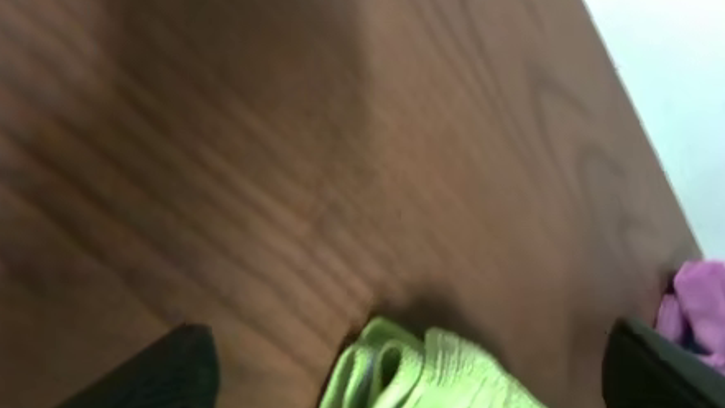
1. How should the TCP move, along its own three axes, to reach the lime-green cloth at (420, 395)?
9 millimeters to the right / 123 millimeters down / 92 millimeters forward
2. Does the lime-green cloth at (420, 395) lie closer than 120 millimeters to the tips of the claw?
no
